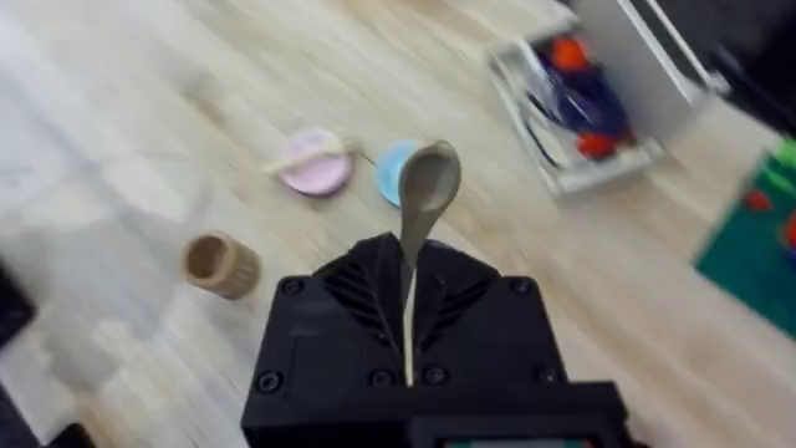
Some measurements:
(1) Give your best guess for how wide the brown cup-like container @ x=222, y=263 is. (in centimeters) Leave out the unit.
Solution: 5.5
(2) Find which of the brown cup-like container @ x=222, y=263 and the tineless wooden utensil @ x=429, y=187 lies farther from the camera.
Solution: brown cup-like container
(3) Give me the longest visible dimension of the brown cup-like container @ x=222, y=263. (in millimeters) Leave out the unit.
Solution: 80
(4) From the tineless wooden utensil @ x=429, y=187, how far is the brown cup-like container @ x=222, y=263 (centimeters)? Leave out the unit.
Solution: 37.5
